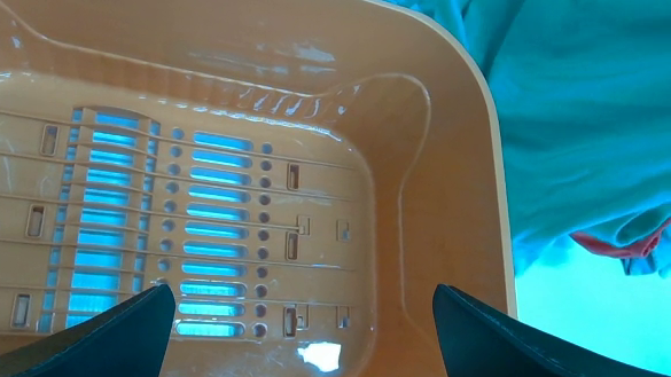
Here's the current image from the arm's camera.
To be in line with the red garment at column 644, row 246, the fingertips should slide 334 mm right.
